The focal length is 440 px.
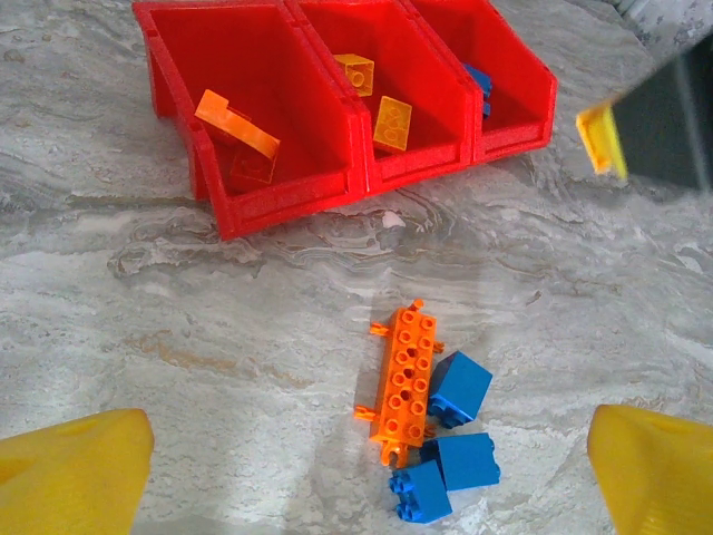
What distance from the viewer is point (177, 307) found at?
0.988 ft

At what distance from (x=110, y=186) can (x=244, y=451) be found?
21.9cm

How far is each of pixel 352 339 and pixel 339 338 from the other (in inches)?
0.41

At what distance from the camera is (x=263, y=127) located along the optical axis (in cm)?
38.8

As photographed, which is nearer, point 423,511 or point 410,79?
point 423,511

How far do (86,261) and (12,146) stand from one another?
112 mm

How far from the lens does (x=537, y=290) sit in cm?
40.6

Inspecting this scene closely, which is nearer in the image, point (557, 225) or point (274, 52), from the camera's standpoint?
point (274, 52)

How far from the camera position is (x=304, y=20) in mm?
361

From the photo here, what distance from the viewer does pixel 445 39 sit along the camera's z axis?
1.594 ft

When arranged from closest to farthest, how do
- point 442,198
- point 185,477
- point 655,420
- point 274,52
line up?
point 655,420 → point 185,477 → point 274,52 → point 442,198

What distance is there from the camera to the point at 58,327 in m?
0.27

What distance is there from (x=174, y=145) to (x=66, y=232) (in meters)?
0.11

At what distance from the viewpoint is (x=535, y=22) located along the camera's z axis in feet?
2.15

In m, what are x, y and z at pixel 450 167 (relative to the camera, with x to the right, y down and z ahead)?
(0.082, -0.092, 0.402)

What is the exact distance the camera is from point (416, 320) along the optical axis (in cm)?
33.0

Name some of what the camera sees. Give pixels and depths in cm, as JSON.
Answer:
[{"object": "long orange lego", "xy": [407, 380], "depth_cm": 30.6}]

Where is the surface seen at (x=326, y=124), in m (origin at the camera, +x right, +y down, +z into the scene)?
(-0.028, -0.115, 0.349)
